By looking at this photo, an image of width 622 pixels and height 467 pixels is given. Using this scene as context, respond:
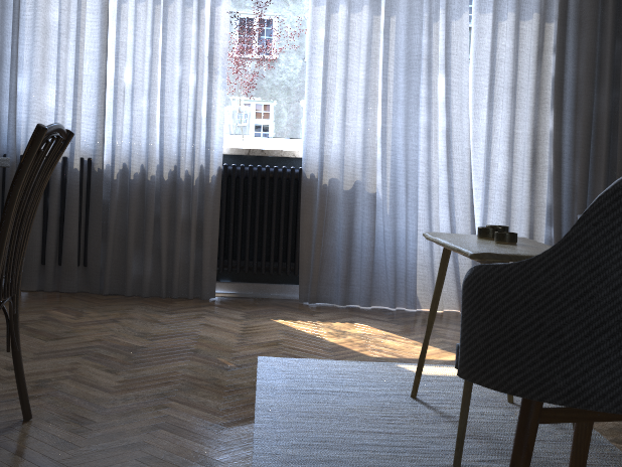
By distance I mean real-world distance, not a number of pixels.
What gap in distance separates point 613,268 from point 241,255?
3620 mm

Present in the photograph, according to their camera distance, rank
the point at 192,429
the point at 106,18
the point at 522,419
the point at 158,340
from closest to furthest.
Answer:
1. the point at 522,419
2. the point at 192,429
3. the point at 158,340
4. the point at 106,18

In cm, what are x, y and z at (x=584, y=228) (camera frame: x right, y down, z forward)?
(44, -1, 147)

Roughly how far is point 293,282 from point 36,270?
4.66ft

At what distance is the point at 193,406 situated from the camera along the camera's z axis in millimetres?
2709

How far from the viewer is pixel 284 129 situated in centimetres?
522

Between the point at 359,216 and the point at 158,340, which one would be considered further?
the point at 359,216

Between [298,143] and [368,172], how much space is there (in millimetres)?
577

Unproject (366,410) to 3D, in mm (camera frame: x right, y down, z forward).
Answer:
(169, 539, 2765)

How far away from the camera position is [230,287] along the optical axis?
5.04 meters

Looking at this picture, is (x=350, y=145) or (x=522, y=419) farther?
(x=350, y=145)

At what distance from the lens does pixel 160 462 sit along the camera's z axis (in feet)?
7.17

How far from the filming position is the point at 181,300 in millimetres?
4788

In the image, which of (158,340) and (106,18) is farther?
(106,18)

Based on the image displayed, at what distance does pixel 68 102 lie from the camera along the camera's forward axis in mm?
4812

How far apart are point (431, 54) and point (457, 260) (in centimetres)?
111

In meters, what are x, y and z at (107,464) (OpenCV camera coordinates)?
(-0.49, 0.55, 2.15)

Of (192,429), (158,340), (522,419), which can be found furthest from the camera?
(158,340)

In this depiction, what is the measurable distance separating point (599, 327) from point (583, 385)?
10 centimetres

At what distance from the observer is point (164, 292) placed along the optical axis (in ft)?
15.8

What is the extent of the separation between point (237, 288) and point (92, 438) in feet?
8.91

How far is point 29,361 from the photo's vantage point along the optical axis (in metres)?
3.17

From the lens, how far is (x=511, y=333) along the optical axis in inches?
61.4
